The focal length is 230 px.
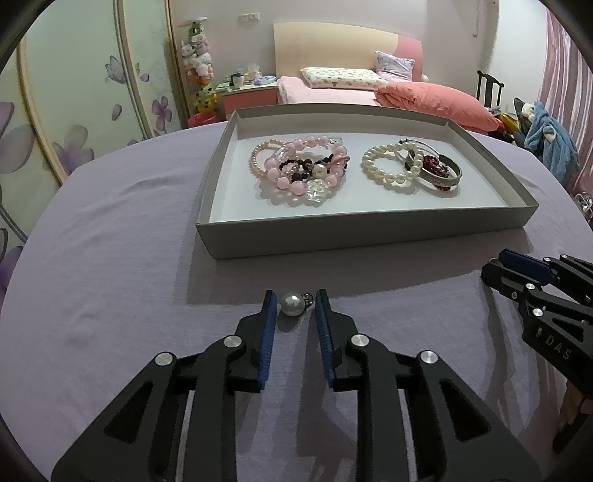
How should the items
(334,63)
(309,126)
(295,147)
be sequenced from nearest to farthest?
(295,147), (309,126), (334,63)

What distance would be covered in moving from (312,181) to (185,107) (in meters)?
2.121

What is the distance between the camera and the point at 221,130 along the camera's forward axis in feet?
0.928

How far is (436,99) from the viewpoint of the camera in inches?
33.71

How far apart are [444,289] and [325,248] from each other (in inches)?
3.39

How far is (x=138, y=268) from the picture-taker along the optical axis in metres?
0.140

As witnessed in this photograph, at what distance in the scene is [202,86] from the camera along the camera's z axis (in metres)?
1.480

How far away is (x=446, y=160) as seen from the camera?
0.212 m

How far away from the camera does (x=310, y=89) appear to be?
4.465ft

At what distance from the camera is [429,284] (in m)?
0.130

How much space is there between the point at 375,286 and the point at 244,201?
0.386 ft

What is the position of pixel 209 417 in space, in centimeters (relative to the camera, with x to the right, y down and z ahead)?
(-2.2, 4.6, 4.3)

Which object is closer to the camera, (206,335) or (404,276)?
(206,335)

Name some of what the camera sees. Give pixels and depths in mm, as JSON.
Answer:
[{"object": "tray", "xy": [363, 237], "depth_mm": 138}, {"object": "purple tablecloth", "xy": [111, 260], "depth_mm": 145}, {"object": "pearl earring", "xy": [292, 304], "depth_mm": 116}]

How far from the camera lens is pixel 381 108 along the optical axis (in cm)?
25.8

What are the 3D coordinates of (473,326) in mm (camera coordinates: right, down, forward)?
(115, 56, 108)

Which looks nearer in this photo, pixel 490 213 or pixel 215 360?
pixel 215 360

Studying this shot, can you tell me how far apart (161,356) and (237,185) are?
0.158 meters
